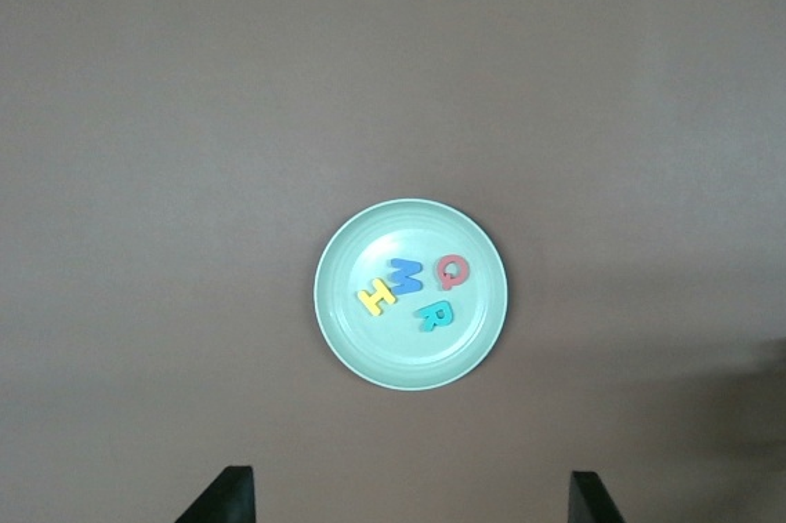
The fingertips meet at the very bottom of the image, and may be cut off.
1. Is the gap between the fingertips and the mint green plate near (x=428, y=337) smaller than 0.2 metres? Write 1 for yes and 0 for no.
0
